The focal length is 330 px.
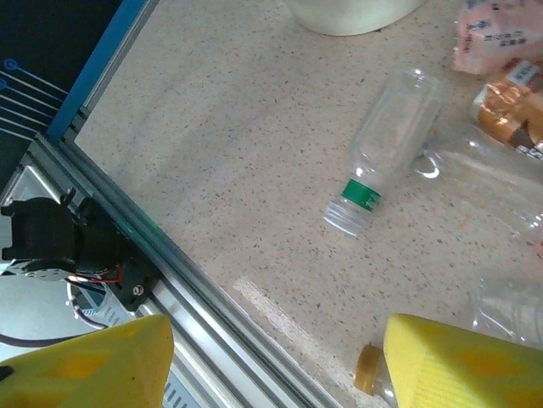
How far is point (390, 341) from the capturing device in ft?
0.293

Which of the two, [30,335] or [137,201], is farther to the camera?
[30,335]

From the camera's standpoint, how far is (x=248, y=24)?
46.2 centimetres

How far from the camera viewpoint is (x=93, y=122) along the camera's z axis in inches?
22.09

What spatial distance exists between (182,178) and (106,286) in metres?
0.196

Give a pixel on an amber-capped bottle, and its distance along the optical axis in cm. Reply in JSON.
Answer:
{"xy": [367, 367], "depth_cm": 28.3}

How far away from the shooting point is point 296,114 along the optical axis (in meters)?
0.405

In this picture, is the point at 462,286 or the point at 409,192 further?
the point at 409,192

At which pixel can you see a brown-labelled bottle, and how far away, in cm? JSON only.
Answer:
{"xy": [513, 102], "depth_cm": 26.1}

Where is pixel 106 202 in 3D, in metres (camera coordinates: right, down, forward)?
(-0.257, -0.007, 0.511)

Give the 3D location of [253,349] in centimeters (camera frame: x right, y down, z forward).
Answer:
(-2.2, 16.0, 37.3)

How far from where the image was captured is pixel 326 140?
0.383 meters

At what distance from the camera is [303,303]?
0.359 meters

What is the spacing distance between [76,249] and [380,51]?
0.421 meters

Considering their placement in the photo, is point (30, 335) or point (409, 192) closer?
point (409, 192)

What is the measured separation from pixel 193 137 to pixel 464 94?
0.332 metres

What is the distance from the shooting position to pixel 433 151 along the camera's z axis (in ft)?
0.963

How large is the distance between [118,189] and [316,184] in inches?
12.46

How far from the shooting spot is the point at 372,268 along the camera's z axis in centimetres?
33.8

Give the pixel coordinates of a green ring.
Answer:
(361,195)
